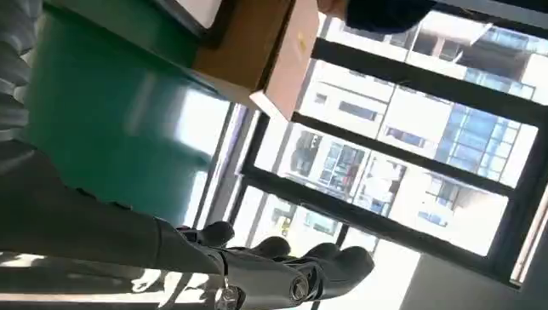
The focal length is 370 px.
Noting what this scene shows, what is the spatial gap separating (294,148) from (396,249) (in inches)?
43.10

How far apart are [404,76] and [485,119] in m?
0.667

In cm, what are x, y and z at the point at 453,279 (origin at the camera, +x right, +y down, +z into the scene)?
(124.5, 86.7, 254.2)

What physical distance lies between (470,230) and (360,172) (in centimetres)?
88.7

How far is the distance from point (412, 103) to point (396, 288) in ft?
4.557

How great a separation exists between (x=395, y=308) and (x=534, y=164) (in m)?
1.394

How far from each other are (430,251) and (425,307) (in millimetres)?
389

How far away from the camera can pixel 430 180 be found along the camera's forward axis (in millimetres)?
2754

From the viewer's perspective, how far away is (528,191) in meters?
2.493

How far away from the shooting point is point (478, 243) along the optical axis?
262.0 cm

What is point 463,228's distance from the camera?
2.657m

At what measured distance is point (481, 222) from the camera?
8.624ft

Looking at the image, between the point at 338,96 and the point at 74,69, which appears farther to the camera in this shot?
the point at 338,96

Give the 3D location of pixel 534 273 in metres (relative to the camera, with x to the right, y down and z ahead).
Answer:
(1.719, 0.784, 2.398)

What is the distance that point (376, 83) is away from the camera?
2925 mm

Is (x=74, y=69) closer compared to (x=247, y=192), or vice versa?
(x=74, y=69)

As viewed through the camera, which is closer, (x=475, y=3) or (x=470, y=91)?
(x=475, y=3)

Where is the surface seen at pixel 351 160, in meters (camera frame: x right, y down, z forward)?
(0.612, 0.044, 2.929)

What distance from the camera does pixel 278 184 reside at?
302.8 cm

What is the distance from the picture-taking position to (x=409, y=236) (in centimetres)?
269.3

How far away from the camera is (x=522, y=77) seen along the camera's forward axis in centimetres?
262.5
